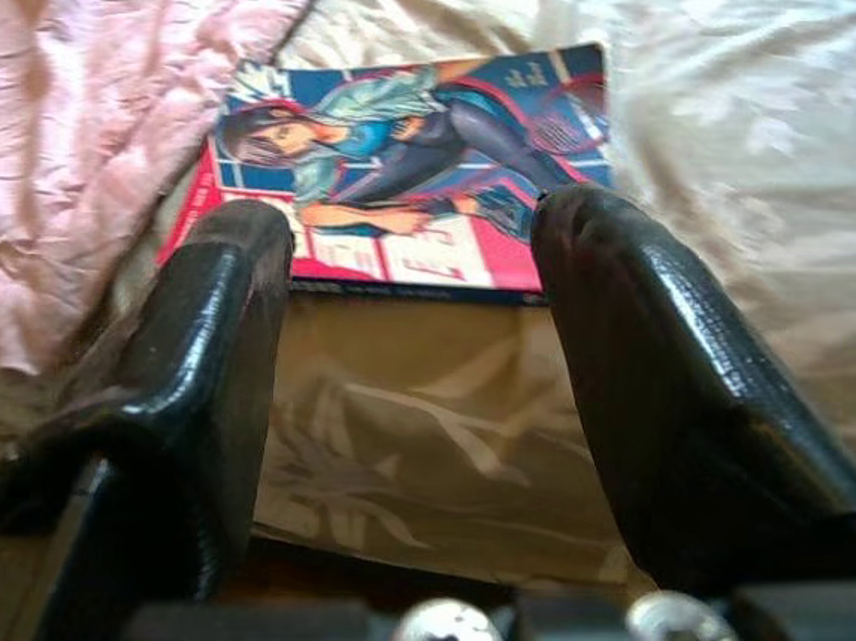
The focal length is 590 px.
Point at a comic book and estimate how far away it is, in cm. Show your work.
Location: (407, 174)
Opposite edges: (190, 191), (610, 172)
Size in pixels = sqrt((610 - 190)**2 + (191 - 172)**2) = 420 px
True size ~ 20.8 cm
Distance from the camera = focal length * true size / size in pixels = 590 * 20.8 / 420 = 29.2 cm
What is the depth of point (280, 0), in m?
0.40
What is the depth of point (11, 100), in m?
0.35
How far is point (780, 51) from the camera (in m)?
0.34
